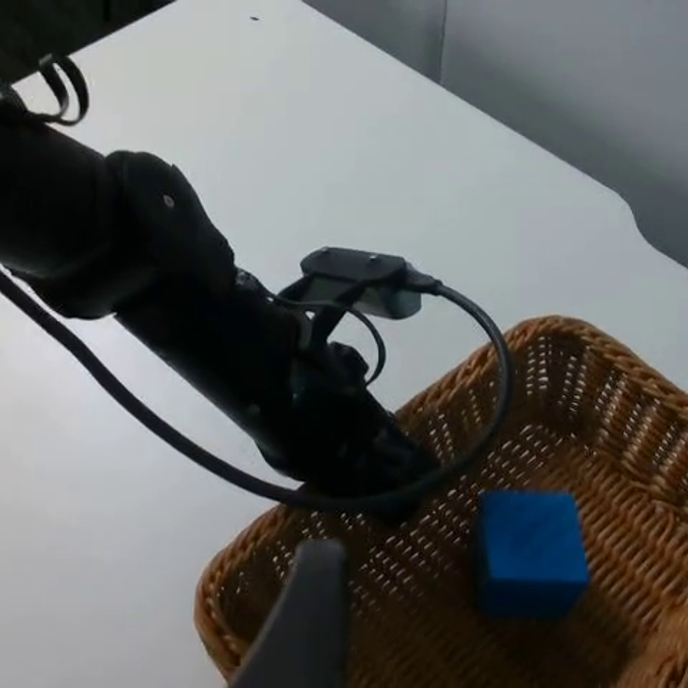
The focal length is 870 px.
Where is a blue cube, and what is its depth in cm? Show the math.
Position in the image: (531, 555)
Endpoints: (532, 492), (532, 617)
Apparent size = 617 − 492 = 125 px
Real size ≈ 7.2 cm
Distance = focal length × real size / apparent size = 870 × 7.2 / 125 = 50.1 cm
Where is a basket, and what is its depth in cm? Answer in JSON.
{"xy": [668, 486], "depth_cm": 53.8}
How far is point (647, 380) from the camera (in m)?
0.517
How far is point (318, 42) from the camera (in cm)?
84.1
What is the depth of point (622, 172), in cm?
75.7
